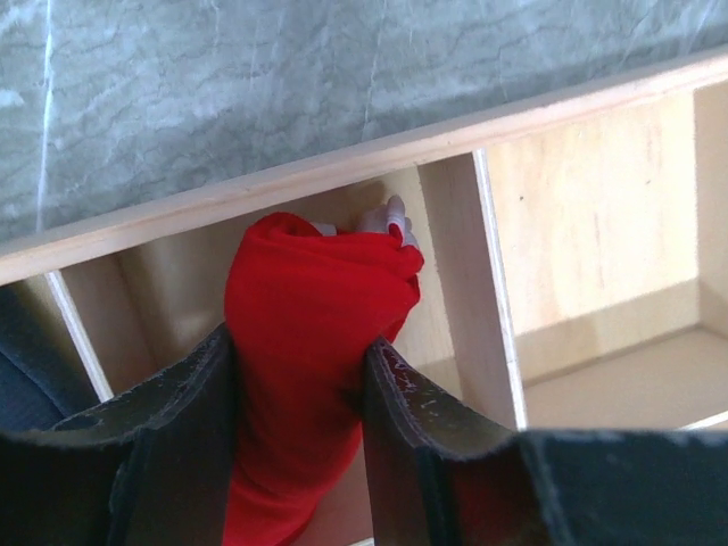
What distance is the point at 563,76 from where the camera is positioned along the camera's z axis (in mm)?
181

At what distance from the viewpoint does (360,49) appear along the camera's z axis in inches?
6.33

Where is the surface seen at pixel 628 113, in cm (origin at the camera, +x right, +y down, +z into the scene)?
(9.7, -5.9, 18.8)

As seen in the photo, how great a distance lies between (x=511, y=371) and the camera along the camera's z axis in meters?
0.15

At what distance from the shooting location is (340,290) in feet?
0.39

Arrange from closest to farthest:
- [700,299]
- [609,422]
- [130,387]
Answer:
[130,387]
[609,422]
[700,299]

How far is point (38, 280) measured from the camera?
15.0 centimetres

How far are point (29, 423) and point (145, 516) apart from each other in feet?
0.36

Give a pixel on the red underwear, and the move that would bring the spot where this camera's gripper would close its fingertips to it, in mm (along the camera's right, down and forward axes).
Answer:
(309,320), offset (5, -7, -30)

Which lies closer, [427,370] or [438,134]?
[438,134]

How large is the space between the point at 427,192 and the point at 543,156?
47mm

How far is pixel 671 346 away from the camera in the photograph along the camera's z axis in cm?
21.5

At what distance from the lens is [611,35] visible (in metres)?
0.18

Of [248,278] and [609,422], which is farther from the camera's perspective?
[609,422]

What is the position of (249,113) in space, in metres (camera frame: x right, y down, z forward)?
(-0.037, -0.052, 0.157)

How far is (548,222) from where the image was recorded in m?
0.19

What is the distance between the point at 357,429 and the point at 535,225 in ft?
0.35

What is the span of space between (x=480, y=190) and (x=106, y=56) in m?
0.12
